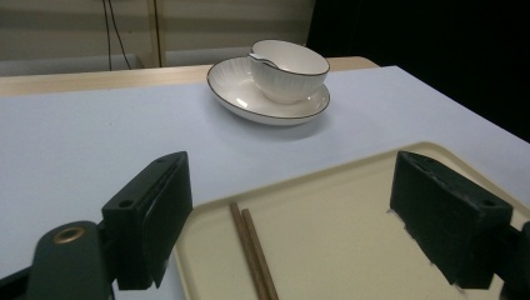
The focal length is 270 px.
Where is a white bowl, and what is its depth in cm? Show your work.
Pixel: (288, 81)
Edges: (251, 61), (322, 84)
Size in the image = sqrt((322 - 251)**2 + (84 - 61)**2) = 75 px
Real size ~ 10.1 cm
Depth = focal length * real size / size in the image = 270 * 10.1 / 75 = 36.4 cm
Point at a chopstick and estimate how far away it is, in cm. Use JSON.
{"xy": [260, 271], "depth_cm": 21.6}
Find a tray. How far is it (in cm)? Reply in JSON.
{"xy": [343, 253], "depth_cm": 24.2}
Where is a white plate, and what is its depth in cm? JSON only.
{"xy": [240, 96], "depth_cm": 40.4}
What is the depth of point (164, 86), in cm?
40.1
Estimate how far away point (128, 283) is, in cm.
6.7
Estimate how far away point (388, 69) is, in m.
0.615
